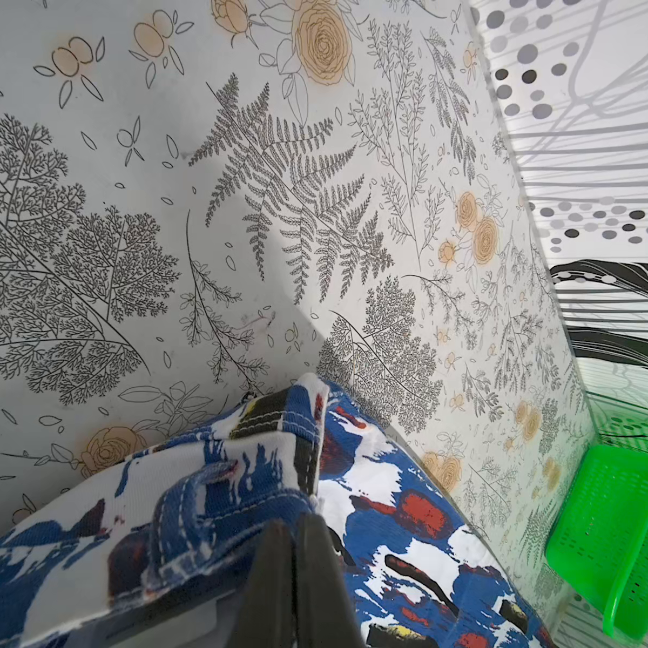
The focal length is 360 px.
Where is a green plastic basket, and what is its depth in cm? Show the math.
Position in the image: (612, 549)
Edges: (592, 604), (647, 452)
Span in the image = sqrt((647 - 592)^2 + (604 - 452)^2) = 162 px
Physical span ≈ 22.4 cm
Depth = focal length * physical span / span in the image = 360 * 22.4 / 162 = 49.8 cm
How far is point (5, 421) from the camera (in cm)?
16.0
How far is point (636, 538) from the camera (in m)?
0.496
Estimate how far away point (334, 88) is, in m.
0.223
